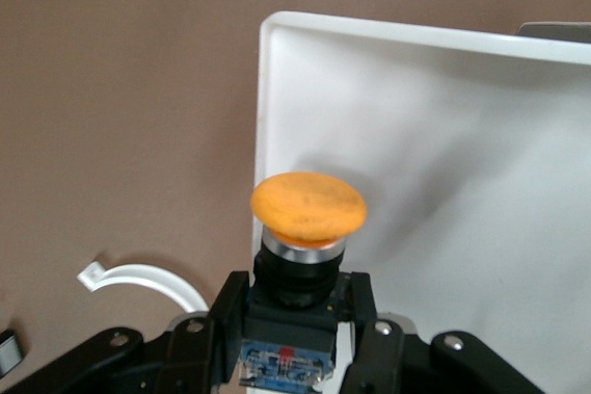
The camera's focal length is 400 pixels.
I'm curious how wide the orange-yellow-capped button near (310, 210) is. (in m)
0.038
